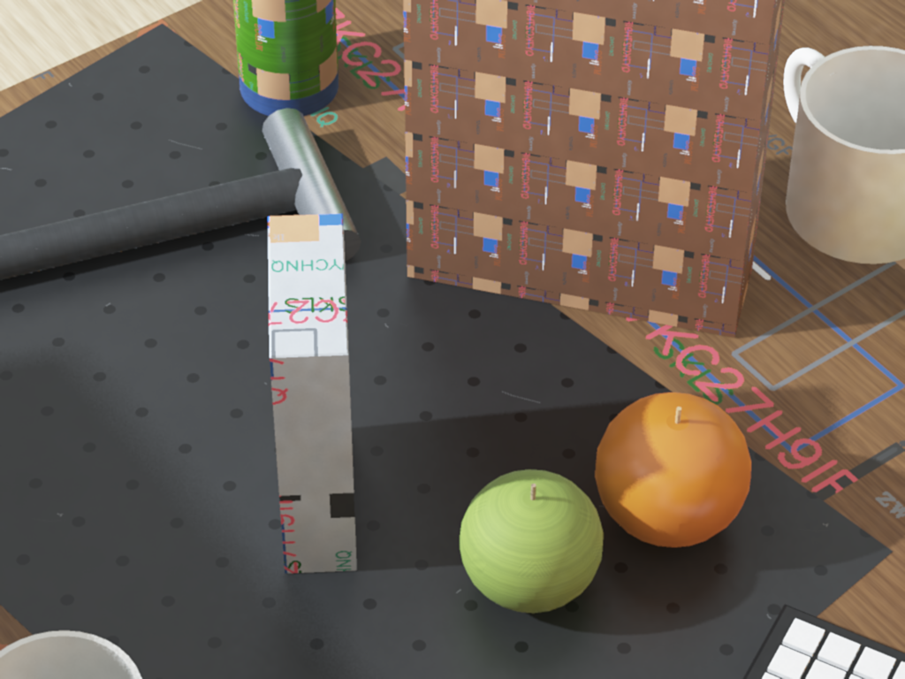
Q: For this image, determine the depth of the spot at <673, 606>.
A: Approximately 4.4 feet
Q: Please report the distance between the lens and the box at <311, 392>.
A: Approximately 4.1 feet
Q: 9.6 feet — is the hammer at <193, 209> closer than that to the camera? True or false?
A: True
